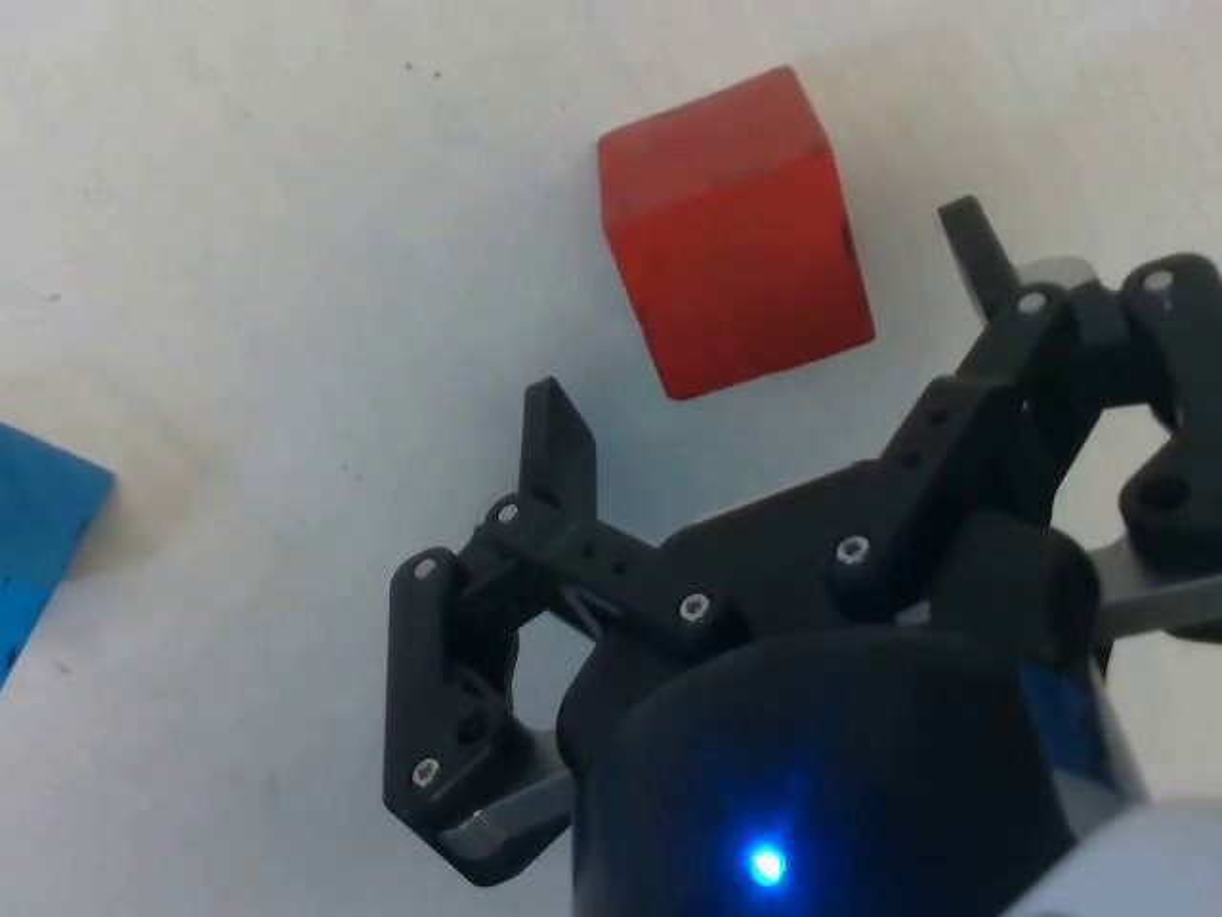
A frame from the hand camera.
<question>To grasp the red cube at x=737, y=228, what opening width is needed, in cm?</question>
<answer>~4.7 centimetres.</answer>
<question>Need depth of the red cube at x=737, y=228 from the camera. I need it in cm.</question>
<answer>~23.7 centimetres.</answer>
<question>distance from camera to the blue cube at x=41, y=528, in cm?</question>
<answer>~30.5 centimetres.</answer>
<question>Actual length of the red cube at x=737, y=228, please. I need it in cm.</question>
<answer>~6.6 centimetres.</answer>
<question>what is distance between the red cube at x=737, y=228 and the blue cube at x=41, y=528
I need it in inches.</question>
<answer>~7.8 inches.</answer>
